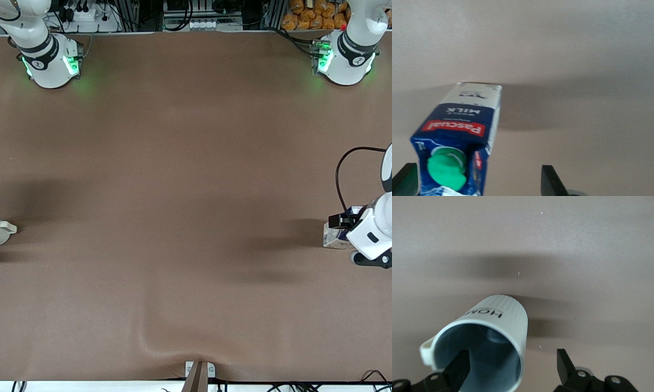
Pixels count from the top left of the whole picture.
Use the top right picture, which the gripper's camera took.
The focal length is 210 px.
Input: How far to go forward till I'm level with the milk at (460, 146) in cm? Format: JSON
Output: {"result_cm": 1.6}
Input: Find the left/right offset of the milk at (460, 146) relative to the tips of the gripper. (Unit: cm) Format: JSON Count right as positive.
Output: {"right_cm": -1.7}
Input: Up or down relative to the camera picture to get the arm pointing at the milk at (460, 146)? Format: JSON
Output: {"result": "up"}
